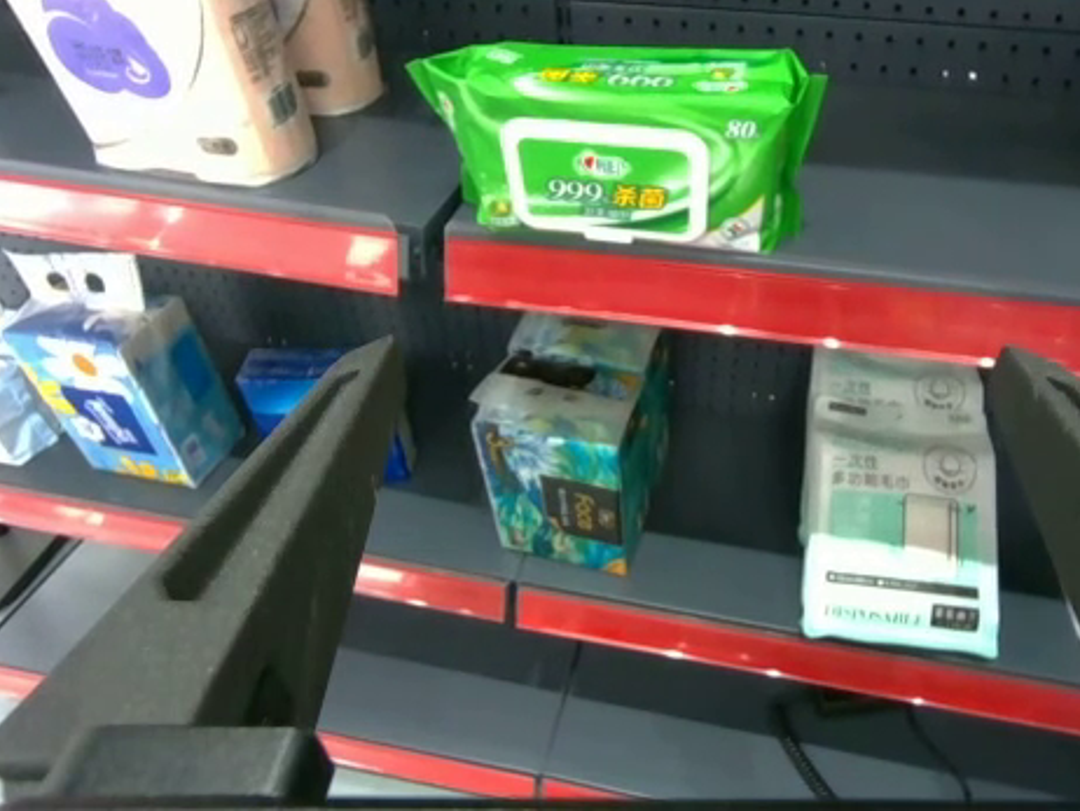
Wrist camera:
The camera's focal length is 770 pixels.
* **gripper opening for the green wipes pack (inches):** 4.1
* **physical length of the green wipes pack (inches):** 7.7
